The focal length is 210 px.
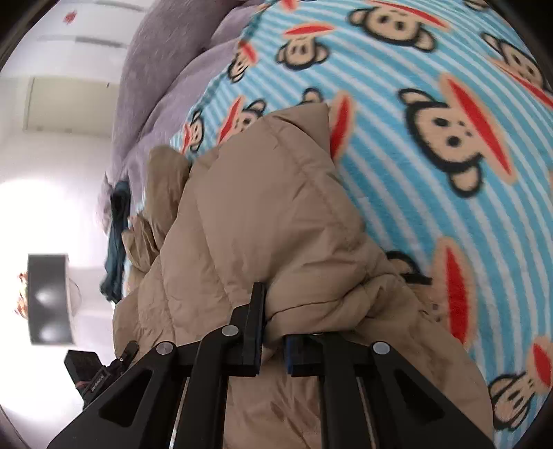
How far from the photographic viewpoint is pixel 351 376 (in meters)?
0.052

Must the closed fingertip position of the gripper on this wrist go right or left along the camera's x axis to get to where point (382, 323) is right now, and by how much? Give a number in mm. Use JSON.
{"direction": "right", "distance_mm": 51}

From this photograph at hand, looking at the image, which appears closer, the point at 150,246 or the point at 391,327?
the point at 391,327

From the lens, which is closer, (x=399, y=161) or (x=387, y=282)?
(x=387, y=282)

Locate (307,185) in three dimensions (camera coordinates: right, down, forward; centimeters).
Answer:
(1.8, -2.5, 10.5)

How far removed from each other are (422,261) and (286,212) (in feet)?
0.272

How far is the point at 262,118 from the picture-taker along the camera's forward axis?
143 mm

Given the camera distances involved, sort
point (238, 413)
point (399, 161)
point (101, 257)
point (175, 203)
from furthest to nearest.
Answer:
1. point (101, 257)
2. point (175, 203)
3. point (238, 413)
4. point (399, 161)

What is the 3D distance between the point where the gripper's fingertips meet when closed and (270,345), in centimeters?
4.1

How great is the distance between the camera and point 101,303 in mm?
1234

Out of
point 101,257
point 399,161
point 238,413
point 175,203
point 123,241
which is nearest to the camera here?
point 399,161

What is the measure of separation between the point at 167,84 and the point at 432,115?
597mm

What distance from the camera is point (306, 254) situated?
98 millimetres

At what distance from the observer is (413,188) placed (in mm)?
102

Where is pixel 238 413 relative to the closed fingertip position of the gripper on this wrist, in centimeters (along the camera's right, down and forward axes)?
(-3.3, 13.7, 2.1)

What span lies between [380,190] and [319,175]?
0.045 metres

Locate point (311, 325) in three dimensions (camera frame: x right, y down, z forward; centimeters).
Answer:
(1.6, 3.7, 8.0)

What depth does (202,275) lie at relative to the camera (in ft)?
0.498

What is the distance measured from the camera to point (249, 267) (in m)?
0.117

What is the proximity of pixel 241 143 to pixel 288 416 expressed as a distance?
201 mm

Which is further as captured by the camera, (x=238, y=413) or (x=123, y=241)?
(x=123, y=241)

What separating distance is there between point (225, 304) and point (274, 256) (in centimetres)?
5.2

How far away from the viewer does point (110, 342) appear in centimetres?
112.8

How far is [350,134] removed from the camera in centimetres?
13.2

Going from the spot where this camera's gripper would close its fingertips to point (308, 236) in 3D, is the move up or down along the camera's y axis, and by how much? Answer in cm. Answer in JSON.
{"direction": "up", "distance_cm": 3.6}

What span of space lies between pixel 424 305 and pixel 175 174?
27.5 cm

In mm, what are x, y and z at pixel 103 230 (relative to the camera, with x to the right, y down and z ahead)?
(-908, -30, 885)
